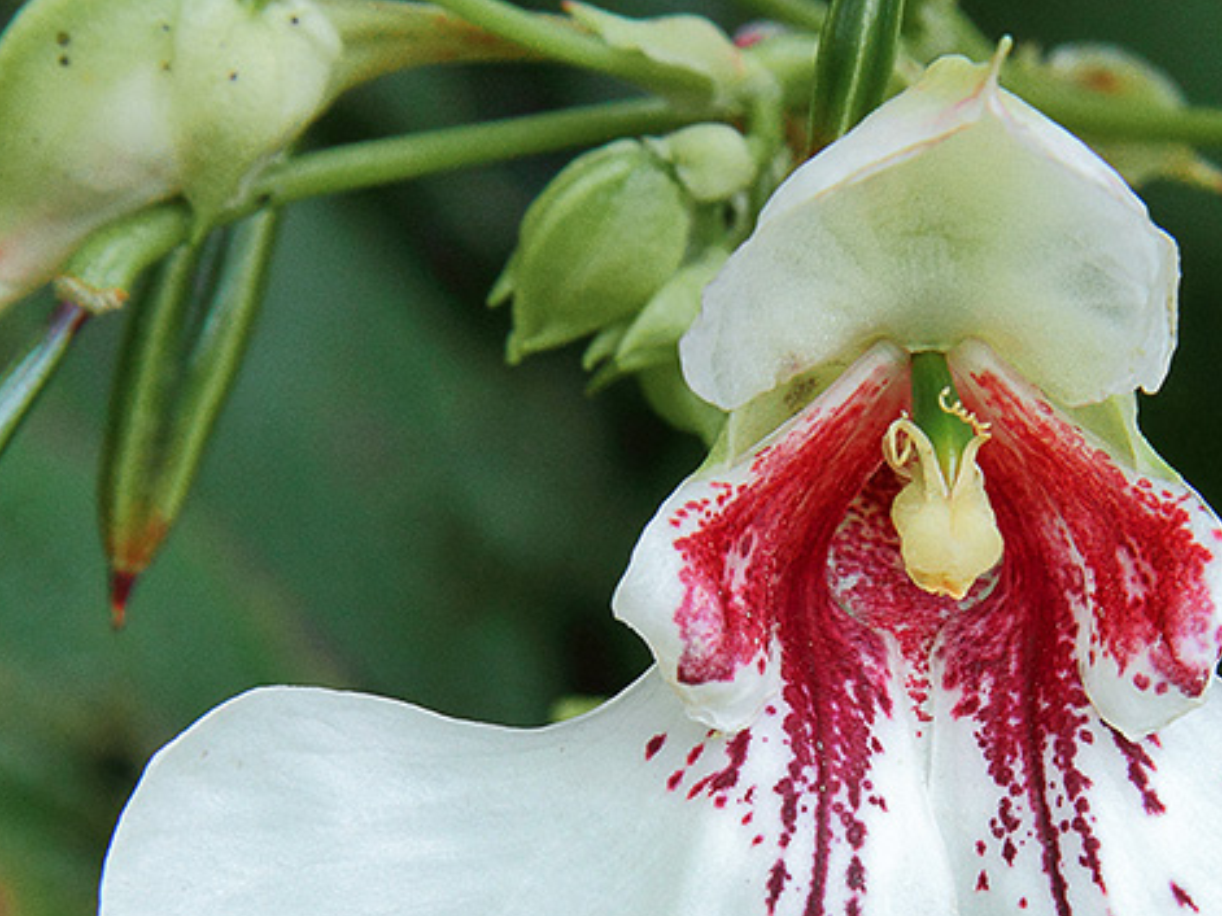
> What's the range from the camera to the curved seed pod at <175, 393>? Measure in cm. A rough figure will do.
9
> Looking at this photo, is the spot at <924, 727> or the spot at <3, 810> farther from where the picture was taken?
spot at <3, 810>
> distance from camera to the spot at <712, 849>? Measure in cm. A rough figure will do.
9
> From where this photo was taken, how far away is the spot at <655, 237>? Measure in cm. A rough figure will do.
9
